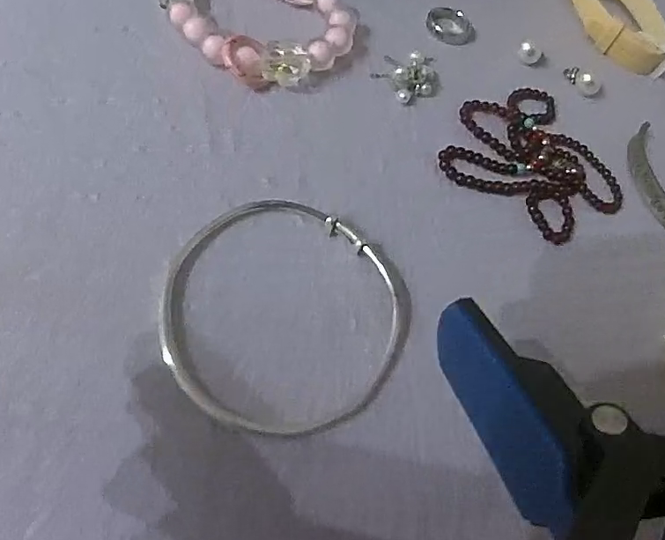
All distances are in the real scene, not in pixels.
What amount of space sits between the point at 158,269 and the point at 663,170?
0.732 feet

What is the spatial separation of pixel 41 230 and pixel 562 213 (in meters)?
0.184

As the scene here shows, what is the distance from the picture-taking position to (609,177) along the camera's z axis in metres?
0.206

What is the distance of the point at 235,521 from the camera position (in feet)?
0.426

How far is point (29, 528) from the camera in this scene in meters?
0.115

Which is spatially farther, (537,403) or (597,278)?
(597,278)

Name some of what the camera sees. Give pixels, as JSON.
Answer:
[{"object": "cream bracelet", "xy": [616, 7]}, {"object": "pink bead bracelet", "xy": [263, 20]}, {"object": "thin silver bangle", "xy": [285, 320]}, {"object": "dark red bead strand", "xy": [528, 166]}, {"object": "ring", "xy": [450, 25]}]

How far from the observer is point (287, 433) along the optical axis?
0.141m

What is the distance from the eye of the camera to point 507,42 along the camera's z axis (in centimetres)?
23.6

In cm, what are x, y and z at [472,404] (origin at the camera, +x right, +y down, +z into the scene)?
(2.9, 2.8, 10.5)

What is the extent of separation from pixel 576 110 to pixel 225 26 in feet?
0.533

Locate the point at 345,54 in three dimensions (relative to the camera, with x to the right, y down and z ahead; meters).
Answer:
(0.007, -0.086, 0.208)

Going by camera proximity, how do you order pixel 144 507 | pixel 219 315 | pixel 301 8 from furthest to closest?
pixel 301 8 > pixel 219 315 > pixel 144 507

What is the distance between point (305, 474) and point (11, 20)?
21.5 cm

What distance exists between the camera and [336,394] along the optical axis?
15.0 centimetres

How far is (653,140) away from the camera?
0.227m

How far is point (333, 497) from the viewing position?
13.8 centimetres

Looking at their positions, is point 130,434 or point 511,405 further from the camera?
point 130,434
